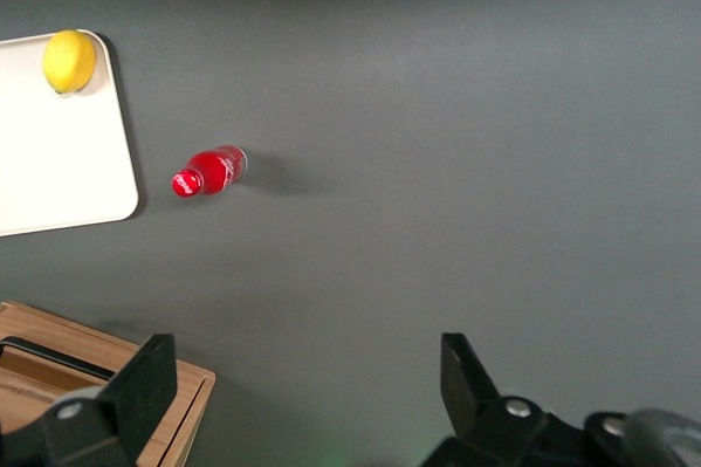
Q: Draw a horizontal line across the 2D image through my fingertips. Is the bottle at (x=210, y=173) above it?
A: yes
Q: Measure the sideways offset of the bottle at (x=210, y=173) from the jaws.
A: 4.8 inches left
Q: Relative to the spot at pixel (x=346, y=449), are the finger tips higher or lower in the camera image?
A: higher
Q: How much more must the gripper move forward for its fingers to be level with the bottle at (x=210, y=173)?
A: 13.1 inches
